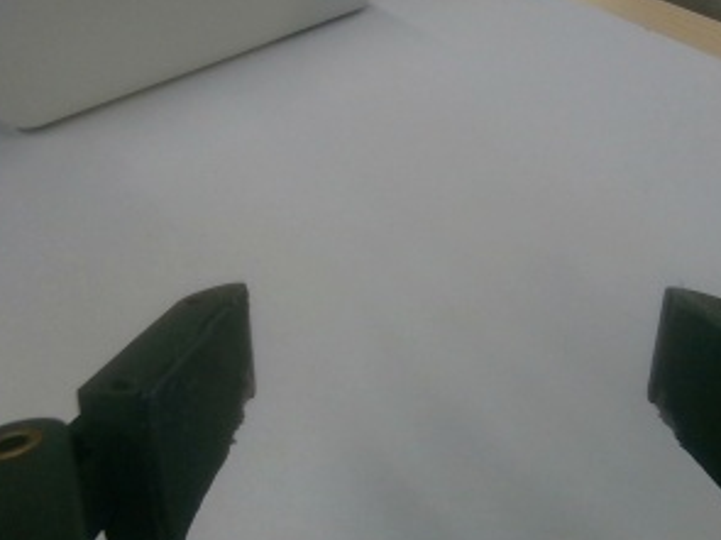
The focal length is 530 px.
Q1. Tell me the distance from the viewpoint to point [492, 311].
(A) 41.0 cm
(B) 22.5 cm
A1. B

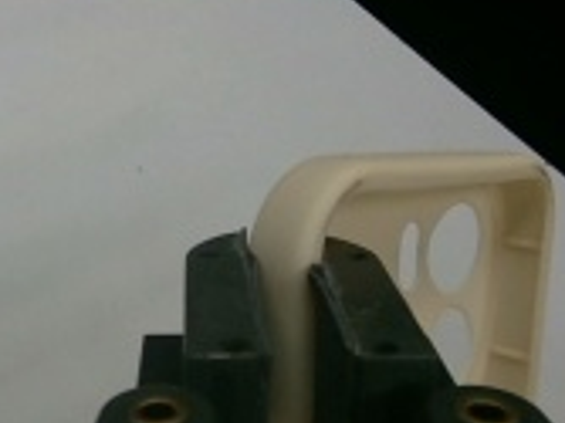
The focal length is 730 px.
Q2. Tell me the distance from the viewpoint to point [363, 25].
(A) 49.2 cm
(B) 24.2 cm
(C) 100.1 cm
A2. A

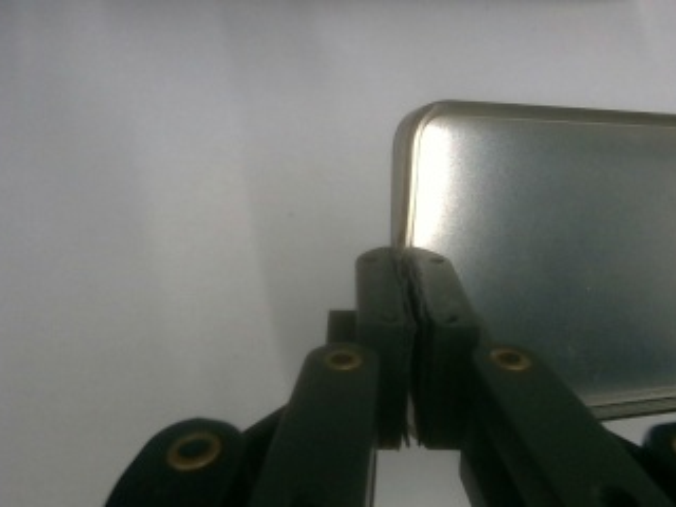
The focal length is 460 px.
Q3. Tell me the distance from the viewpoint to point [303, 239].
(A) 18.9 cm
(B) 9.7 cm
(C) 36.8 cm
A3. A

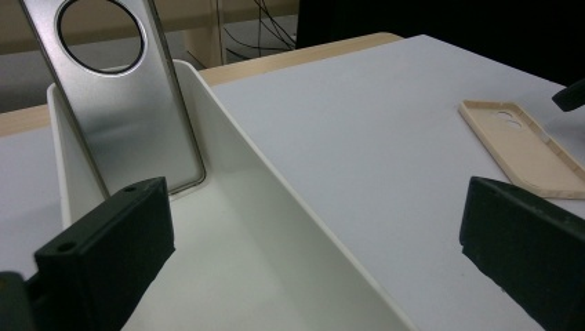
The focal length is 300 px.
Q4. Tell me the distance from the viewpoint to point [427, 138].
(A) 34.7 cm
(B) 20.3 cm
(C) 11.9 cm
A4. A

